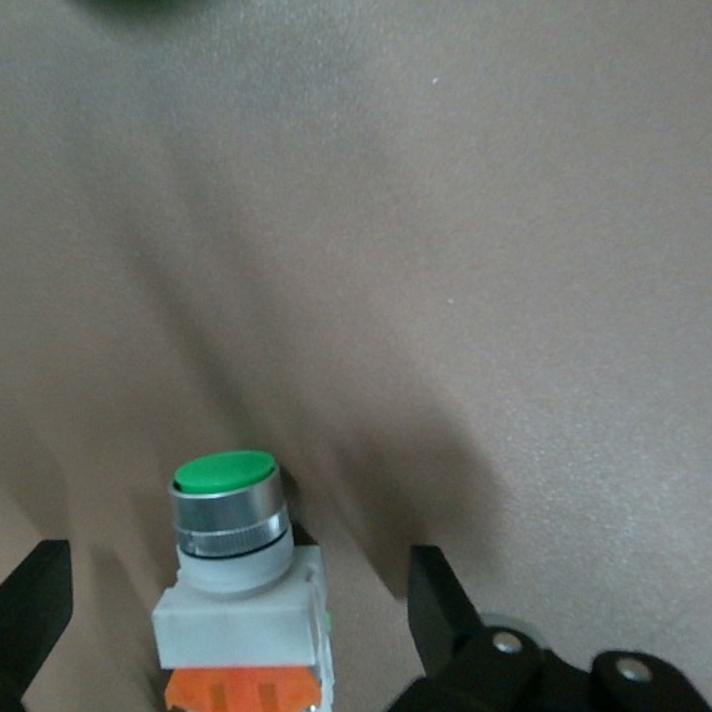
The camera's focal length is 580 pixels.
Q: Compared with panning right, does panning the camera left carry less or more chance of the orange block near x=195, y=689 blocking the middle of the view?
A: more
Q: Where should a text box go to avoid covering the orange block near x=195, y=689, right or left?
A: right
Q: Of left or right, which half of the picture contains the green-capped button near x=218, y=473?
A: left
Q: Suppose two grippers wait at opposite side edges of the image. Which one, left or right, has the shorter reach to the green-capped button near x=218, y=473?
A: left
